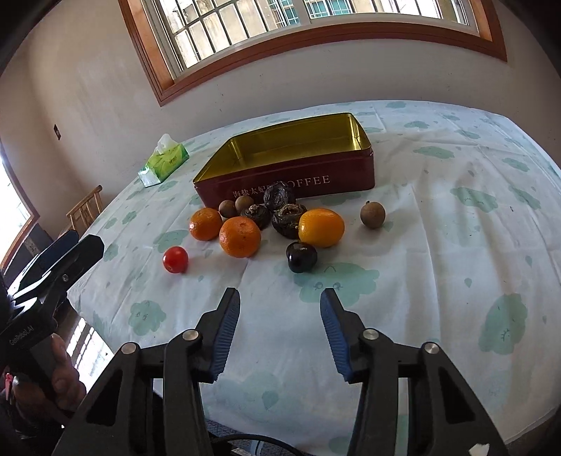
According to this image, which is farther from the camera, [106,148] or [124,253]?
[106,148]

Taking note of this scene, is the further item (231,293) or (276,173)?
(276,173)

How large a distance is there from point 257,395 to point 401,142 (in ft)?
1.292

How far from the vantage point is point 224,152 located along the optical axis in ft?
1.200

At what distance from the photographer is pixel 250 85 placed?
26.81 inches

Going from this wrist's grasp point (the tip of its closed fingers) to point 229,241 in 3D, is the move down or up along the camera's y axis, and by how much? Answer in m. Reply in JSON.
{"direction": "up", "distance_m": 0.033}

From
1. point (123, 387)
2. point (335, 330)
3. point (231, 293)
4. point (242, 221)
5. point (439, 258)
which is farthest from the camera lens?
point (242, 221)

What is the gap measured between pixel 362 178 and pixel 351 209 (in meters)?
0.043

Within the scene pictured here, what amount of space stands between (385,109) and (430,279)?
0.506 meters

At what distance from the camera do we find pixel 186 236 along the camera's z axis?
27.8 centimetres

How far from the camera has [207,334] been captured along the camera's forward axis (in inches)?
3.05

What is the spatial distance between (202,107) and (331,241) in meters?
0.946

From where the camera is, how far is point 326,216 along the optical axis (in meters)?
0.178

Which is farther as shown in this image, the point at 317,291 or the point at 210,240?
the point at 210,240

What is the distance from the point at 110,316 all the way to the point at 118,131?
4.706ft

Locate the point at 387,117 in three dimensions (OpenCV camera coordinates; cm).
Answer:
(25.3, -28.3, 39.9)

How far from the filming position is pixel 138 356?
0.060 metres

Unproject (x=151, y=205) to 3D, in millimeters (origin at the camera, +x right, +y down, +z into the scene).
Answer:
(-281, -73, 411)

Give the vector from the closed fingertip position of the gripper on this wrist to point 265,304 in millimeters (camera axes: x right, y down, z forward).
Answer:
(-12, 18, 42)

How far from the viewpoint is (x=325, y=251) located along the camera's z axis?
19.1cm

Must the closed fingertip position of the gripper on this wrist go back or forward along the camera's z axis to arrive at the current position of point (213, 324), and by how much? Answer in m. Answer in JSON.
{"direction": "back", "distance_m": 0.046}

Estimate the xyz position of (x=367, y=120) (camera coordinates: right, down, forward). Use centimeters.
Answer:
(19.9, -26.8, 40.7)

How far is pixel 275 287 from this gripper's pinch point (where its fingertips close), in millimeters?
51

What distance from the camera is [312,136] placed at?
0.367 meters

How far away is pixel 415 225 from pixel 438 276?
0.195 feet

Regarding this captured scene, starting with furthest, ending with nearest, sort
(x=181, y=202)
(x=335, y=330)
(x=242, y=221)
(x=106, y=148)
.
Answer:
(x=106, y=148)
(x=181, y=202)
(x=242, y=221)
(x=335, y=330)

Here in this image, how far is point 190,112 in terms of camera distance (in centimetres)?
82.8
